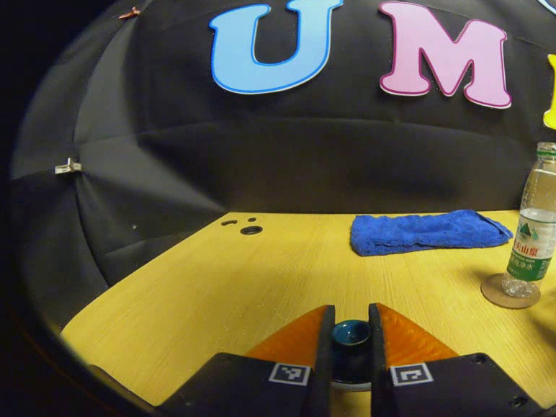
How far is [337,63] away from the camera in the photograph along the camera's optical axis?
0.39 metres

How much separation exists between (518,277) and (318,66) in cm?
55.2

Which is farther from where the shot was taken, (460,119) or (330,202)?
(330,202)

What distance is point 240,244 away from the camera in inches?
19.09

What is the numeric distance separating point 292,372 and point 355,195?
20.61 inches

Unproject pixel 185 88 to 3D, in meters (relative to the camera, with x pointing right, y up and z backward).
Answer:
(-0.277, 0.347, -0.510)

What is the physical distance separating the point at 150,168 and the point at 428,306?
29.95 inches

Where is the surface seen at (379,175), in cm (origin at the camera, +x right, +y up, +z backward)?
(23.5, 8.9, -49.3)

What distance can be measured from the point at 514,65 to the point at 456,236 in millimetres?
542

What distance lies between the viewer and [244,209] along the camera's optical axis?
0.67 meters

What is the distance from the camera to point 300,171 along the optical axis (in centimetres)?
54.9

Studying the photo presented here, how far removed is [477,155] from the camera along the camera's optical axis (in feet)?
1.25

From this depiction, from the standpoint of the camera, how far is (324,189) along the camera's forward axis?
0.56m

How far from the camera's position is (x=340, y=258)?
1.248ft

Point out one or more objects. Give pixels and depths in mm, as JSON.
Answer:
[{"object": "dark blue teacup lid", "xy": [351, 333], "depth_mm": 106}, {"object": "bottle", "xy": [537, 226], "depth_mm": 120}]

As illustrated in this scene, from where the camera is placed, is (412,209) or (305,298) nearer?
(305,298)

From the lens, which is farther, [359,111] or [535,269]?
[359,111]

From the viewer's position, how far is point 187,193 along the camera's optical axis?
2.212 ft
